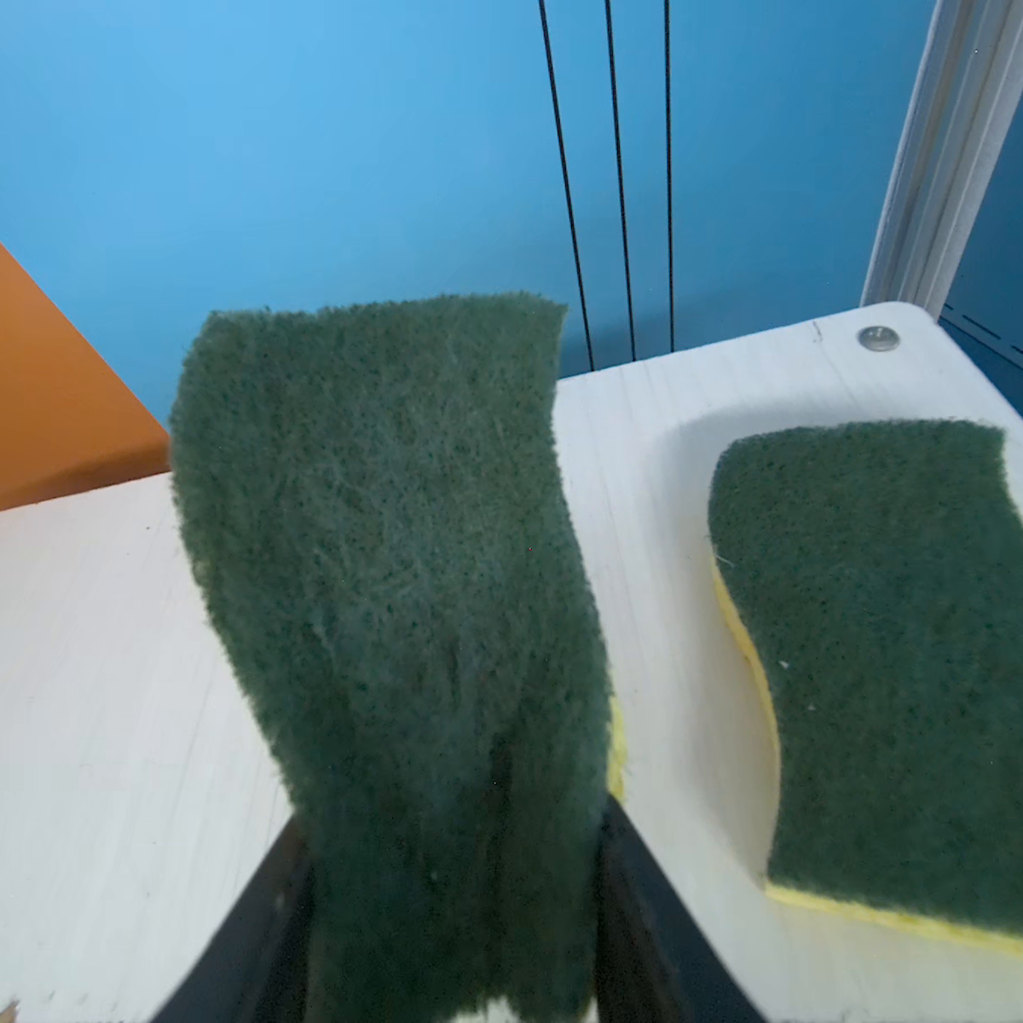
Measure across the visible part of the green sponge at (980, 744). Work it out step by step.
Actual size ≈ 11.0 cm
Endpoints: (927, 421), (1015, 950)
Size in pixels = √((1015 − 927)² + (950 − 421)²) = 536 px
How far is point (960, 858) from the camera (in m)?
0.102
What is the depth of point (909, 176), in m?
0.428
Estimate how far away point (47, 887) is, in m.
0.174
